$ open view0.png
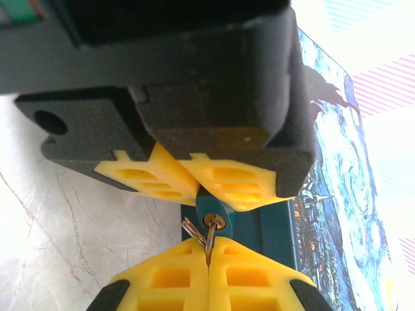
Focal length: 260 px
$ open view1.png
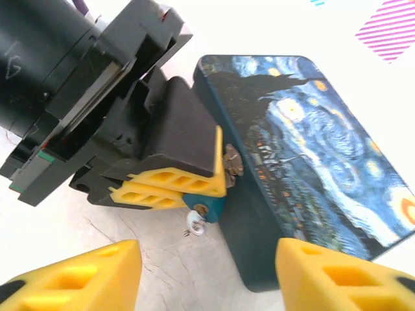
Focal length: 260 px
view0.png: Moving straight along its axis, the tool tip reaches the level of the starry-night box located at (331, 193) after 4cm.
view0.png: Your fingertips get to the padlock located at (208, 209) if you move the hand 0cm to the right, 2cm up and 0cm forward.
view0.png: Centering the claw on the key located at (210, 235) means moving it 0cm to the right and 1cm up.
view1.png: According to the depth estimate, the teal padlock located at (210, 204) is 15cm from the camera.
